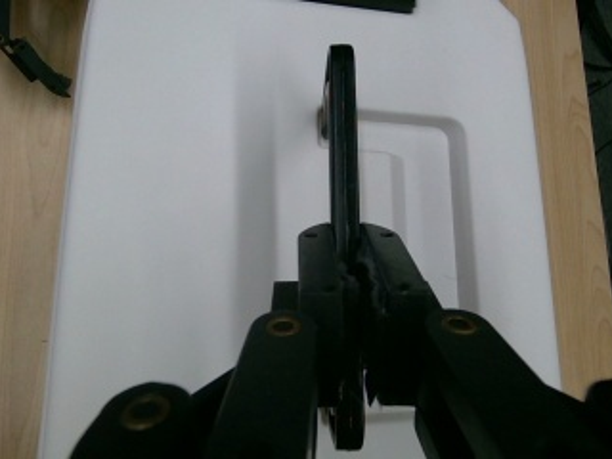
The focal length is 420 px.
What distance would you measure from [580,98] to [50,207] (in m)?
0.480

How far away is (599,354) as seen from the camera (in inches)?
14.76

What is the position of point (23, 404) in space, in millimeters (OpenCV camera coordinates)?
(-179, 111, 263)

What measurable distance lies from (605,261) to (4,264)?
1.630 feet

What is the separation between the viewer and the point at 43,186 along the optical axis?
0.930 feet

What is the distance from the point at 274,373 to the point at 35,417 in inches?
11.00

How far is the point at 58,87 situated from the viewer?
0.277m

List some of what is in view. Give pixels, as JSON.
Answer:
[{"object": "lid", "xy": [190, 192]}]

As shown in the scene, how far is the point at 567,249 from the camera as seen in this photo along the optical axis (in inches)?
15.06

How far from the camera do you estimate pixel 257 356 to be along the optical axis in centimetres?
6.6

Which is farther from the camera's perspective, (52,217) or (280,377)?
(52,217)

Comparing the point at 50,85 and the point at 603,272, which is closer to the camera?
the point at 50,85

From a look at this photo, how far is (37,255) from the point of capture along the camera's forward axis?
0.276 meters

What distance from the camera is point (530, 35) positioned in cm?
40.3

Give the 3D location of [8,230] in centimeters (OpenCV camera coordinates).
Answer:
(-19.6, 0.1, 27.4)

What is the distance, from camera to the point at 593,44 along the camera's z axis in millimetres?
1244

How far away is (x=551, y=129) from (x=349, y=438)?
0.409 m

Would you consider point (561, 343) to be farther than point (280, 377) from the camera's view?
Yes
